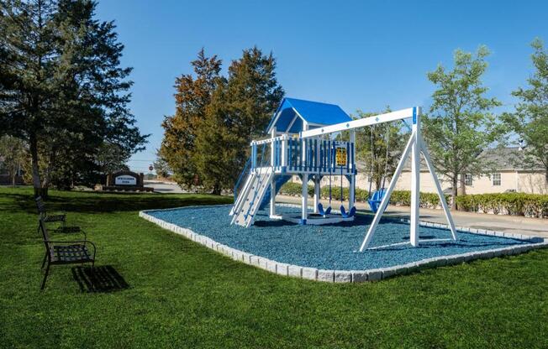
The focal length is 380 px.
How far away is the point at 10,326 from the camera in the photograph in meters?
4.10

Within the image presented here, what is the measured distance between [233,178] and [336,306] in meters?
24.8

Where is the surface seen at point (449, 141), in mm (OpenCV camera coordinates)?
(10260, -1944, 22234)

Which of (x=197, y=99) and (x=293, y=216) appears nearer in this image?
(x=293, y=216)

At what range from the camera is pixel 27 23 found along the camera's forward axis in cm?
1831

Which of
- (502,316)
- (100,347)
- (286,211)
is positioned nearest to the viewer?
(100,347)

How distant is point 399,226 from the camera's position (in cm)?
1294

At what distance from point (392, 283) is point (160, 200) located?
18736 mm

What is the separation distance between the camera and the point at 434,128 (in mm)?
22203

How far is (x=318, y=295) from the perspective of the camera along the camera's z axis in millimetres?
5305

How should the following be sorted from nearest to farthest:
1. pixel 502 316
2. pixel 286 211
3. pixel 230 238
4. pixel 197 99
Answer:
pixel 502 316, pixel 230 238, pixel 286 211, pixel 197 99

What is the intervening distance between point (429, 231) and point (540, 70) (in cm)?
1939

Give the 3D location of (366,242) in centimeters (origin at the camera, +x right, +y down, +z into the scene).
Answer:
(202, 149, 824)

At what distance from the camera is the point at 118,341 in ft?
12.6

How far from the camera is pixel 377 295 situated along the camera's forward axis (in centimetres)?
532

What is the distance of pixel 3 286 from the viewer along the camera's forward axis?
5.50 m

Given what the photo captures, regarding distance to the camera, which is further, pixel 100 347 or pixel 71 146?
pixel 71 146

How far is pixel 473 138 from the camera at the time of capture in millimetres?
21094

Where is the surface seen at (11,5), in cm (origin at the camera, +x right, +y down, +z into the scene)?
(-1259, -812, 1820)

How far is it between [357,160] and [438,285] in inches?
955

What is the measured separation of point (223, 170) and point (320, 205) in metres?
15.5

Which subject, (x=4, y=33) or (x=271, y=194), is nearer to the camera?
(x=271, y=194)

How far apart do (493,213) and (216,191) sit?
69.7ft
